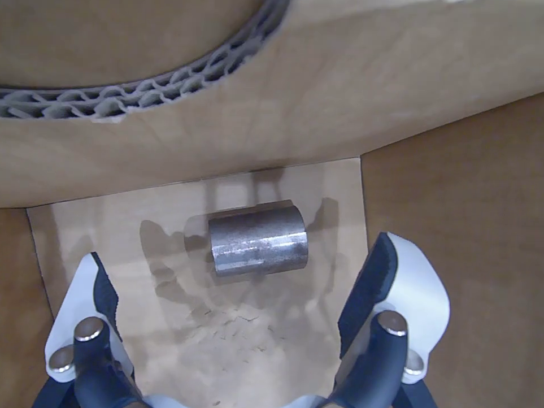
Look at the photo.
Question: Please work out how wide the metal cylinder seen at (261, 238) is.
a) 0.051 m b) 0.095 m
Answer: a

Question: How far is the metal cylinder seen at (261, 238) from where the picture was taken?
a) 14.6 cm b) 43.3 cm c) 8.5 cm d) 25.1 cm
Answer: a

